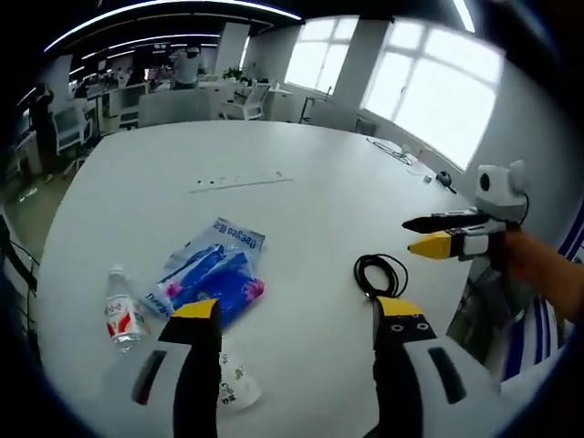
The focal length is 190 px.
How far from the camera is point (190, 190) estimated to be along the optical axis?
0.402 m

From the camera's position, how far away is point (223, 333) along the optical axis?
209 mm

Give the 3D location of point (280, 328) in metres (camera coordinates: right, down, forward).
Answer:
(-0.024, 0.157, 0.240)

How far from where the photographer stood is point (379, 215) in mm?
535

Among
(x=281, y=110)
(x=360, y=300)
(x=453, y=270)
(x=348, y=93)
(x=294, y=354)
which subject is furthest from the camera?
(x=281, y=110)

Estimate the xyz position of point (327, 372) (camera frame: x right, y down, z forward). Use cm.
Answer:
(4.1, 21.5, 19.9)

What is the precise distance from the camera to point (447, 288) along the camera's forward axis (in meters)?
0.372

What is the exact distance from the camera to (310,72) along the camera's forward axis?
308.6 centimetres

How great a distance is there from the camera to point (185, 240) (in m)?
0.302

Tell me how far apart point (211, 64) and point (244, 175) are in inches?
221.85

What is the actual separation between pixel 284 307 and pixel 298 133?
886 millimetres

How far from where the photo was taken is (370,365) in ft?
0.700

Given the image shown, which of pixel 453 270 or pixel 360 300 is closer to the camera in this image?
pixel 360 300

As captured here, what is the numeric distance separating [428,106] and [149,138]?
2.680 metres

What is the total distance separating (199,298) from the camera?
0.212 m

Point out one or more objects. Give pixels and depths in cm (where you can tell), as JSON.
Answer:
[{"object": "small water bottle", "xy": [121, 315]}, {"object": "small white sachet", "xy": [235, 383]}, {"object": "thin white strip", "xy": [242, 185], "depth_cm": 46.8}, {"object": "coiled black cable", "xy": [379, 274]}, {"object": "white table", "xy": [301, 164], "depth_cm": 64.8}]

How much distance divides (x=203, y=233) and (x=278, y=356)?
23.8cm

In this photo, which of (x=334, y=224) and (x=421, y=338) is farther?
(x=334, y=224)
